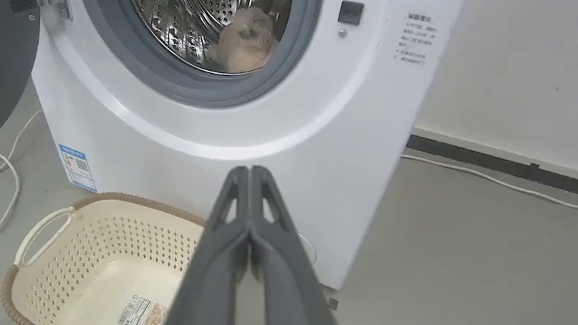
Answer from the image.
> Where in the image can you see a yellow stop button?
Not in frame
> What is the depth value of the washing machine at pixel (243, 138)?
20.2 in
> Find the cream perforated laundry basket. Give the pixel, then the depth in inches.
(99, 288), 23.1 in
